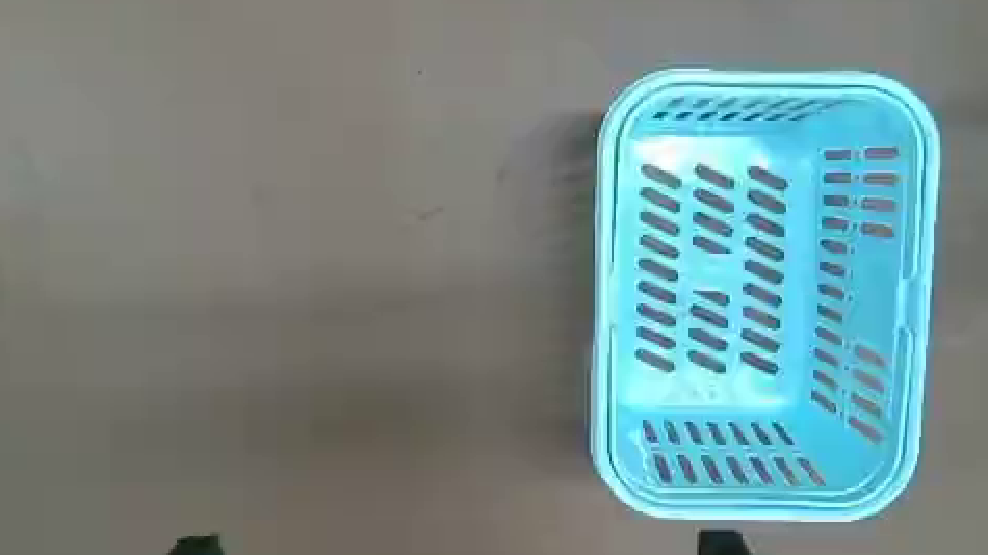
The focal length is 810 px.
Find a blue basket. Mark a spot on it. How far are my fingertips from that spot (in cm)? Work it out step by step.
Where the fingertips would meet: pixel (468, 539), depth: about 15.6 cm
Blue basket: pixel (766, 200), depth: about 62.6 cm
Forward = object depth - fingertip depth = 62.6 - 15.6 = 47.0 cm
Right of the fingertips: about 20.6 cm
Down from the fingertips: about -9.9 cm
Straight-line distance = sqrt(forward^2 + right^2 + down^2) = sqrt(47.0^2 + 20.6^2 + (-9.9)^2) = 52.3 cm
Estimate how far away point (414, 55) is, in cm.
62.2
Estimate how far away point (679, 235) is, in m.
0.631
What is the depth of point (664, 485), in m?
0.520
